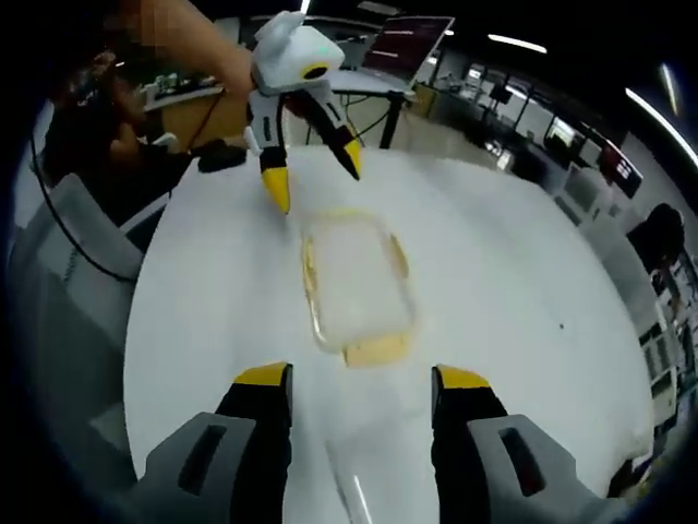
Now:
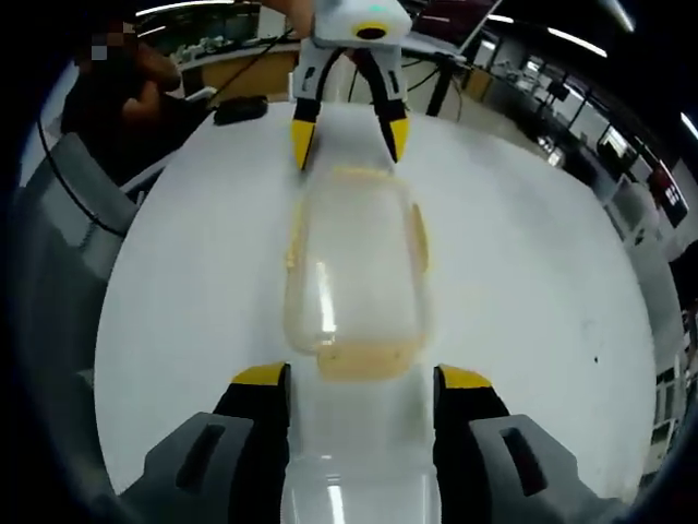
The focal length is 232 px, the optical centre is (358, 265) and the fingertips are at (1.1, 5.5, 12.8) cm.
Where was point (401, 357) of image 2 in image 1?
[404, 343]
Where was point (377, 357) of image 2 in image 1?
[387, 344]
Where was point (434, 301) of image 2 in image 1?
[418, 302]
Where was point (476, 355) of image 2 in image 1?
[466, 349]
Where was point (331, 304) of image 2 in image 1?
[344, 315]
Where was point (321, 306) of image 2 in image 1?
[337, 317]
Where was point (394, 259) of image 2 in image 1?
[382, 276]
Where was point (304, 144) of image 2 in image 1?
[283, 189]
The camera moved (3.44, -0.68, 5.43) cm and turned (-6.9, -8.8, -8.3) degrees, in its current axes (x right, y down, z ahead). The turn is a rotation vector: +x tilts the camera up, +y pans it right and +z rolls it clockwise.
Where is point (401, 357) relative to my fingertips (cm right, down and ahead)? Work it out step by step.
In image 1: (404, 343)
Lens distortion: small
Corrected for the turn = (404, 343) rotated by (6.9, 8.8, 8.3) degrees = (430, 324)
Shift in y = 324 - 357 = -33 px
Pixels from centre = 324 - 265 = 59 px
Depth = (focal length · move down - pixels from centre · move ahead) / shift = (232 · (-0.68) - 59 · 5.43) / (-33) = (-157.76 - 320.37) / (-33) = -478.13 / (-33) = 14.5 cm
Right of the camera ≈ 2.9 cm
Down from the camera ≈ 6.2 cm
Offset = (right, down, depth) - fingertips = (2.9, 6.2, 14.5) - (1.1, 5.5, 12.8) = (1.8, 0.7, 1.7) cm
Between the fingers? no
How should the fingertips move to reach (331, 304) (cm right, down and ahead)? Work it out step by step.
In image 1: (344, 315)
Lens distortion: small
Corrected for the turn = (344, 315) rotated by (6.9, 8.8, 8.3) degrees = (375, 287)
Shift in x = 375 - 331 = 44 px
Pixels from centre = 375 - 358 = 17 px
Depth = (focal length · move right - pixels from centre · move ahead) / shift = (232 · 3.44 - 17 · 5.43) / 44 = (798.08 - 92.31) / 44 = 705.77 / 44 = 16.0 cm
Right of the camera = (x - centre x) · depth / focal length = (331 - 358) · 16.0 / 232 = -1.9 cm
Down from the camera = (y - centre y) · depth / focal length = (304 - 265) · 16.0 / 232 = 2.7 cm
Offset = (right, down, depth) - fingertips = (-1.9, 2.7, 16.0) - (1.1, 5.5, 12.8) = (-3.0, -2.8, 3.2) cm
Between the fingers? no
